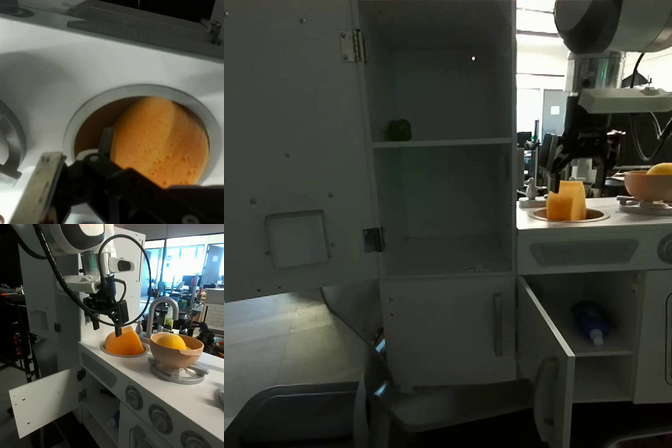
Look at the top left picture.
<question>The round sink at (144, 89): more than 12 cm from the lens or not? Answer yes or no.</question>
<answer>yes</answer>
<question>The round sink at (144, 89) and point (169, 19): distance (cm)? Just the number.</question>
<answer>36.1</answer>
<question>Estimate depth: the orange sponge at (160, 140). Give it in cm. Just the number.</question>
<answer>20.3</answer>
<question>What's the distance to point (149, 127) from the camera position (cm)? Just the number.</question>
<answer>20.9</answer>
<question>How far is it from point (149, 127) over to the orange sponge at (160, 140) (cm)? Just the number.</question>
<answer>1.6</answer>
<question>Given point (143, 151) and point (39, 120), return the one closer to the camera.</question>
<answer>point (143, 151)</answer>
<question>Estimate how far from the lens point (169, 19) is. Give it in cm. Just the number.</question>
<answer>50.0</answer>
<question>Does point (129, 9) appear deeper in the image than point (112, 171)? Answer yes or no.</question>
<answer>yes</answer>
